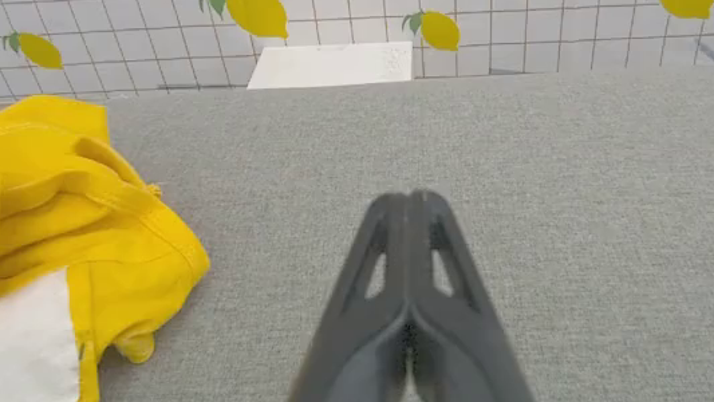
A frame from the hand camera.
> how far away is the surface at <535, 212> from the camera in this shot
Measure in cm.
29.8cm.
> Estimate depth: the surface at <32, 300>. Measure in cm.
23.5cm.
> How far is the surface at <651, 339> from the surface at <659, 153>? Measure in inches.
4.8in.
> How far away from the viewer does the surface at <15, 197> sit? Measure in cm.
24.5cm.
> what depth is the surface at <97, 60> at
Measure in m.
0.963m.
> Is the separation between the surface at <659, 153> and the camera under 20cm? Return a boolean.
False
